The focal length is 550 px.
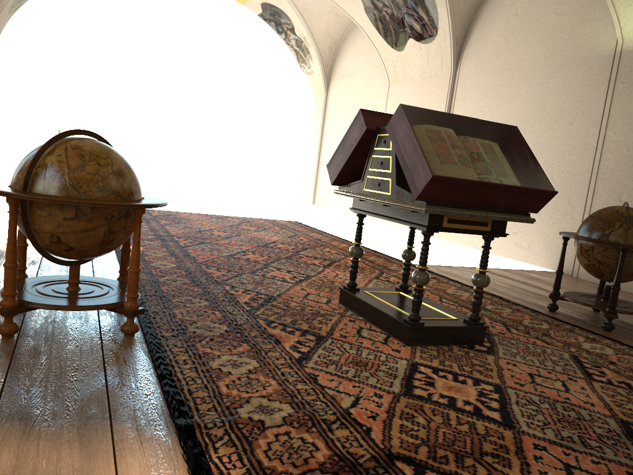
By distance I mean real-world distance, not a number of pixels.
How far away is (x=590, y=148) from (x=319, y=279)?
6.36 metres

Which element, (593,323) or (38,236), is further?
(593,323)

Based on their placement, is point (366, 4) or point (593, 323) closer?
point (593, 323)

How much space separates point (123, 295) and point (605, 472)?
3.35 meters

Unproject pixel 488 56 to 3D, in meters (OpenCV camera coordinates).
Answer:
(3.99, -4.46, 12.76)

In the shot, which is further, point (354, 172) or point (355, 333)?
point (354, 172)

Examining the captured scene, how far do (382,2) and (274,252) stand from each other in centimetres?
949

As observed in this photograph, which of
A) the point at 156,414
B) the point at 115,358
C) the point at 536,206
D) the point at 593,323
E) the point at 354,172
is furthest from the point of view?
the point at 593,323

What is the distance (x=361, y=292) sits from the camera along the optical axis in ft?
18.1

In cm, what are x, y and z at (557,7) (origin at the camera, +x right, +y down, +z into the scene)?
(482, -483, 1097)

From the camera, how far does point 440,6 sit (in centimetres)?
1313

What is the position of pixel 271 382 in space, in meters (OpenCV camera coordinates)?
(-0.28, 0.84, 3.43)

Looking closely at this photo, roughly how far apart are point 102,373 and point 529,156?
3.73 m

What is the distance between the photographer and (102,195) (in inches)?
148

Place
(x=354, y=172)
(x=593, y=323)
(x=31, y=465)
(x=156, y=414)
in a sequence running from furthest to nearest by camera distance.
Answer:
(x=593, y=323) → (x=354, y=172) → (x=156, y=414) → (x=31, y=465)

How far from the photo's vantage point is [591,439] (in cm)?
317

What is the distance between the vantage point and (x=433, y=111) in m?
4.55

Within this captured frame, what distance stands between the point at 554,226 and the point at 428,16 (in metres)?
6.42

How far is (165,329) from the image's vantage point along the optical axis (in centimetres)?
419

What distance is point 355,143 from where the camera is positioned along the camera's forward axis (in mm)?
5098

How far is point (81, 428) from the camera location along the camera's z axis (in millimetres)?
2635

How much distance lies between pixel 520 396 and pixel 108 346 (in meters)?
2.82

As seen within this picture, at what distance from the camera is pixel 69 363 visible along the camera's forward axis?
11.1 ft
